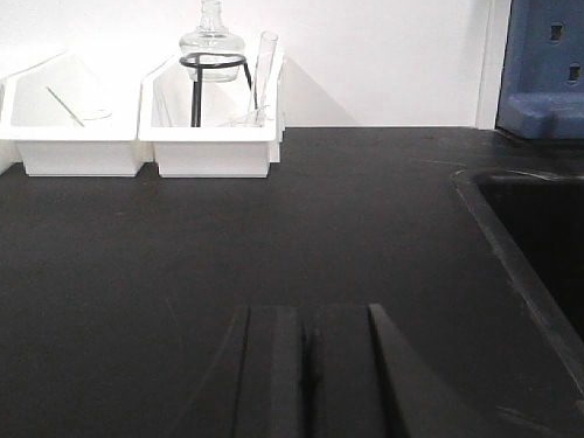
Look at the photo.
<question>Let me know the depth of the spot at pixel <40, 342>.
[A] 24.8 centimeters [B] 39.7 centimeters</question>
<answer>B</answer>
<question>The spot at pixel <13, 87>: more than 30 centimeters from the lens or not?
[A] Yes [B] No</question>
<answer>A</answer>
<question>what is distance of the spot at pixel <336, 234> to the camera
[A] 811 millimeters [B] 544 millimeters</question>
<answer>B</answer>
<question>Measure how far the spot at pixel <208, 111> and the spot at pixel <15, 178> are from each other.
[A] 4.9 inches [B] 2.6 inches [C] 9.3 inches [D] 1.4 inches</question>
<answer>C</answer>
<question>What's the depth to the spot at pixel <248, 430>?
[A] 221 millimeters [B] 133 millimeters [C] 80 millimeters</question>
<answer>C</answer>
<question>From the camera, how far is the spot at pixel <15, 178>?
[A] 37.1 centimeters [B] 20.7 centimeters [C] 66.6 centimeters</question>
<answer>C</answer>
